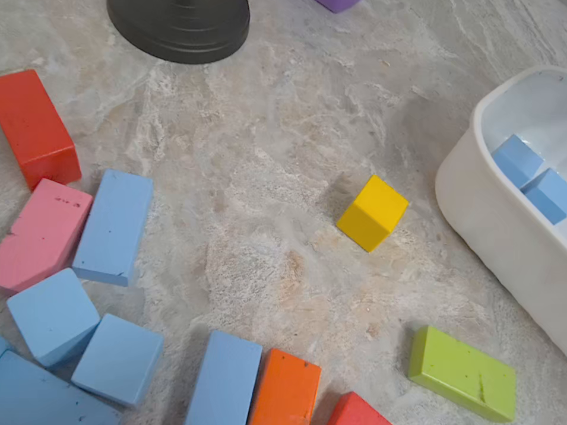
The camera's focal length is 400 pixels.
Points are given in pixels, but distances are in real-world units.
Q: Please give distance of the spot at pixel 257,403 from the spot at pixel 176,384. No need to be exact. Say it as you would aloud.
A: four centimetres
Q: How far away from the viewer does the spot at pixel 468,210 sit? No need to be exact. Say it as you would aloud.
A: twenty-seven centimetres
Q: Let me know the depth of the spot at pixel 176,384. No need to be exact. Say it as you would aloud.
A: nineteen centimetres
Q: What's the range from the camera to the spot at pixel 481,350? No need to be exact. Say it as you would aloud.
A: twenty-five centimetres
Q: Tell me the distance from the viewpoint to the spot at pixel 209,235. No need to be exact. Say it as you would aloud.
A: twenty-four centimetres
Q: I want to know how far the spot at pixel 257,403 is from the camera. No need to be exact. Say it as you would aloud.
A: nineteen centimetres
